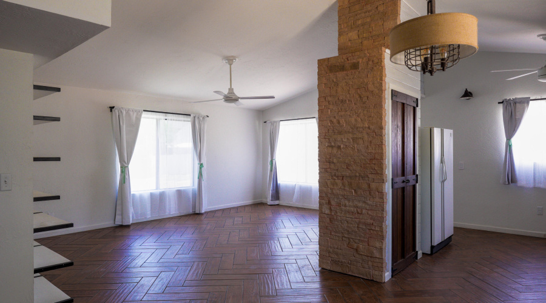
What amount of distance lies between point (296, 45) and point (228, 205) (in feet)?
13.2

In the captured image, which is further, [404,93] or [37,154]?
[37,154]

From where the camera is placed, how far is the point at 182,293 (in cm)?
296

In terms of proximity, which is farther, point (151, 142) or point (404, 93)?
point (151, 142)

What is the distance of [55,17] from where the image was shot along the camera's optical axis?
1541 mm

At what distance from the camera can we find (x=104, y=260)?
3838 mm

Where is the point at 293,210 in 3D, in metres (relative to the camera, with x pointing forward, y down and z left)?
(7.03, 1.25, -0.44)

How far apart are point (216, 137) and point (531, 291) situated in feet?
18.8

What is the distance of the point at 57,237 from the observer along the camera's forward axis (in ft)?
16.0

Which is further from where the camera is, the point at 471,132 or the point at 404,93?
the point at 471,132

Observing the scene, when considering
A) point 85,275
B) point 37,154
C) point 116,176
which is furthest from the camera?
point 116,176

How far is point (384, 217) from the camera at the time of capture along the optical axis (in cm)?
314

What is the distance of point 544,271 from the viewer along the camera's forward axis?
11.4 ft

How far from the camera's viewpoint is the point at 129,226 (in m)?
5.52

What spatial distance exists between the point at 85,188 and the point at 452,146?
18.8 ft

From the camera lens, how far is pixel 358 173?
328 centimetres

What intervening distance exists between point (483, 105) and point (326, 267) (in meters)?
3.86

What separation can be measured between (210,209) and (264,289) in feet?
13.7

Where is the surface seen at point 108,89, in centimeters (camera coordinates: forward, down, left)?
(548, -103, 272)

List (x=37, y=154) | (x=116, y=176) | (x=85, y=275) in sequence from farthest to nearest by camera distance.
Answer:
(x=116, y=176)
(x=37, y=154)
(x=85, y=275)

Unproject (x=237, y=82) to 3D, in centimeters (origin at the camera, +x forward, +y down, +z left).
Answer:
(595, -125, 64)

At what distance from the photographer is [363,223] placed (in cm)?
325

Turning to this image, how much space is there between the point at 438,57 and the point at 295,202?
5.78m
